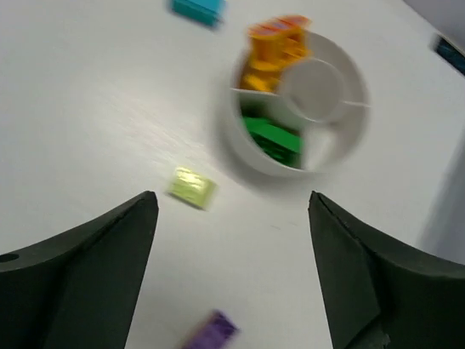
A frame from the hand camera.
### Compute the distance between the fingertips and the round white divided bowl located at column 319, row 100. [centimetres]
21.2

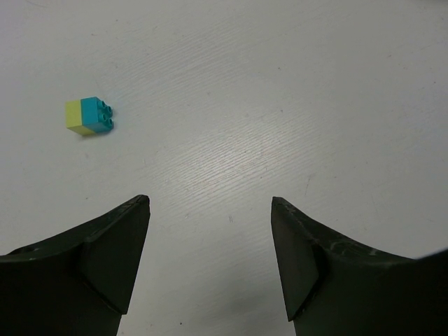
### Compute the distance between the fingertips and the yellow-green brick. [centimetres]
24.1

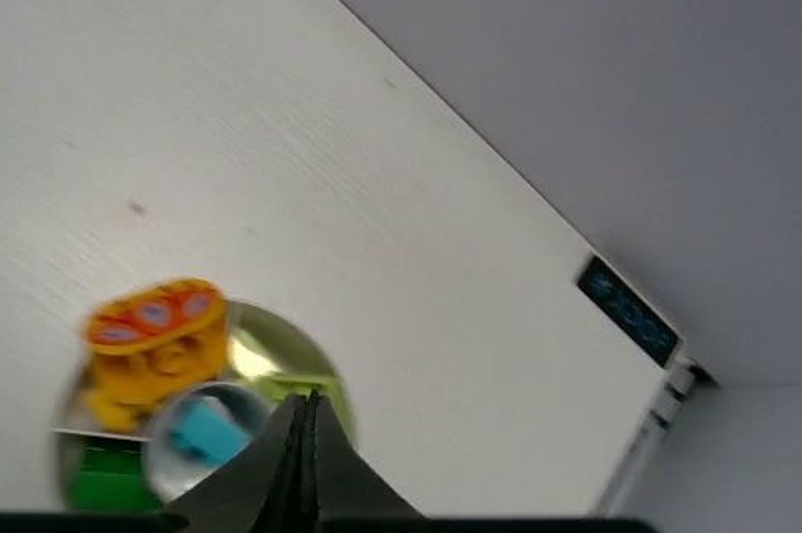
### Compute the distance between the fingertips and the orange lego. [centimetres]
13.2

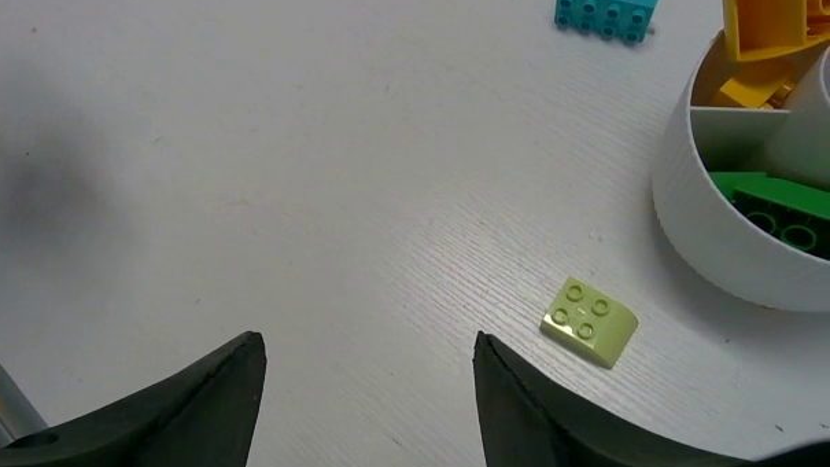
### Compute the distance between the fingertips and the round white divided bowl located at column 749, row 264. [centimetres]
20.4

